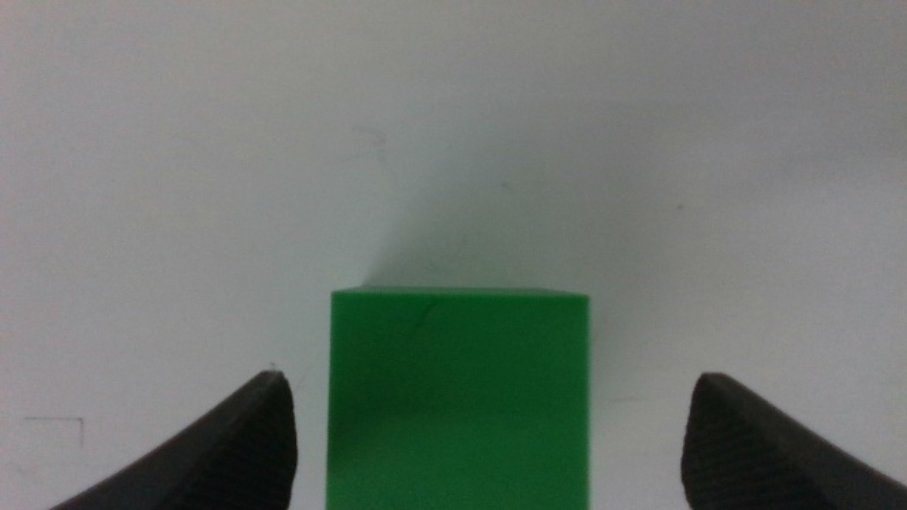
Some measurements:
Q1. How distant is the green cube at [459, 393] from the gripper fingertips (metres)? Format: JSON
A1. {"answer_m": 0.011}

